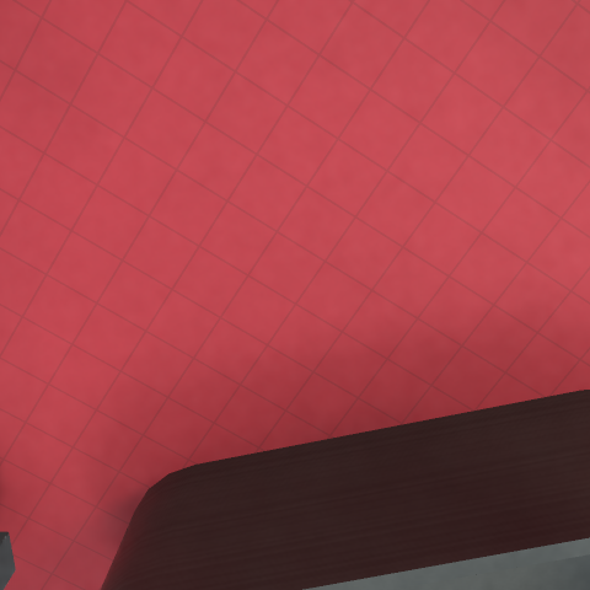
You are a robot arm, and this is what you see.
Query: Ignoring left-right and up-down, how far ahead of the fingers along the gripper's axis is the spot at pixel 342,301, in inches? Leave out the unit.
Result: 2.8
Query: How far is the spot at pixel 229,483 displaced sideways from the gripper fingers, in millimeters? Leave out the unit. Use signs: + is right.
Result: -34
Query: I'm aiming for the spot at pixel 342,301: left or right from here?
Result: left
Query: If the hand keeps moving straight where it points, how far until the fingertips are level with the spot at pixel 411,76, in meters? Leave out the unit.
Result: 0.071
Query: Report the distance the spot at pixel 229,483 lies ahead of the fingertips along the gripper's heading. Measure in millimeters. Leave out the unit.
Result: 62
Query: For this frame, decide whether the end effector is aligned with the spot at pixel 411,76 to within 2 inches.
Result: Yes
